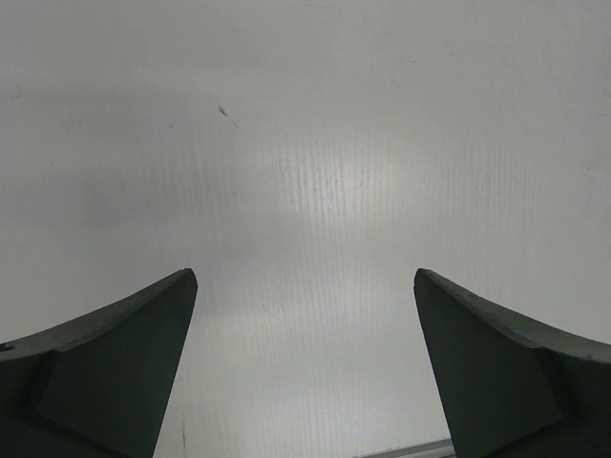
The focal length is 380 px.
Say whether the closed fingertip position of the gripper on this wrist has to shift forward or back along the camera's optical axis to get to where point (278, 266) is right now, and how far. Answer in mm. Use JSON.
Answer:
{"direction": "forward", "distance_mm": 109}

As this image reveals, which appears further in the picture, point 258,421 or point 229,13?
point 258,421

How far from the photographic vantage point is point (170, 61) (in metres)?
0.223

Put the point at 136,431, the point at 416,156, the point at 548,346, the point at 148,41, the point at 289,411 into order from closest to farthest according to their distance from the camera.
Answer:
the point at 548,346 → the point at 136,431 → the point at 148,41 → the point at 416,156 → the point at 289,411

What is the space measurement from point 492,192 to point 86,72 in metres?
0.292

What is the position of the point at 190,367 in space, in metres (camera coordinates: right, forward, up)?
(-0.075, 0.261, -0.089)

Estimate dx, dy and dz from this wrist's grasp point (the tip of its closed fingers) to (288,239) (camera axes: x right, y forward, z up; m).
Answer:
(-0.004, 0.107, 0.019)

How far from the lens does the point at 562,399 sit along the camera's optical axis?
6.0 cm

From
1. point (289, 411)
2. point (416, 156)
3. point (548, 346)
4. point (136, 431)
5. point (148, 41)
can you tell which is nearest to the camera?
point (548, 346)

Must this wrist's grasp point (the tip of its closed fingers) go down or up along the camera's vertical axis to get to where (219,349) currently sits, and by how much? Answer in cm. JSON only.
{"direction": "down", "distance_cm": 6.0}

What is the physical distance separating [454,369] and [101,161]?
22.4cm

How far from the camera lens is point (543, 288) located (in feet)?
0.997

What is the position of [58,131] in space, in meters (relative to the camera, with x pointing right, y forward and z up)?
(-0.142, 0.219, 0.068)

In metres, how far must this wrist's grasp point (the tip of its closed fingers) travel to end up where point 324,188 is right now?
0.120

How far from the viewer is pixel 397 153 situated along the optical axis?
259mm

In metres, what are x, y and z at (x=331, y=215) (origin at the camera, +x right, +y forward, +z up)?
(0.025, 0.259, 0.019)

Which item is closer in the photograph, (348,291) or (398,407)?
(348,291)

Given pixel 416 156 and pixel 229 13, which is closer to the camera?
pixel 229 13

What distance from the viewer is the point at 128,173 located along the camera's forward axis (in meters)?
0.230

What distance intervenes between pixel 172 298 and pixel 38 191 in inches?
6.31

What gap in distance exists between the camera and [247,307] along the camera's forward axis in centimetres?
26.0

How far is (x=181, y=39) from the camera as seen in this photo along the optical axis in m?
0.222

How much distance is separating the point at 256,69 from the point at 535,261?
268 mm

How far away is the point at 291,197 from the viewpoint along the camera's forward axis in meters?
0.252

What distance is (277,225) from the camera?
25.3 cm

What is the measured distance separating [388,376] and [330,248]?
0.390 feet

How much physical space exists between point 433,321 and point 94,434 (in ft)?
0.335
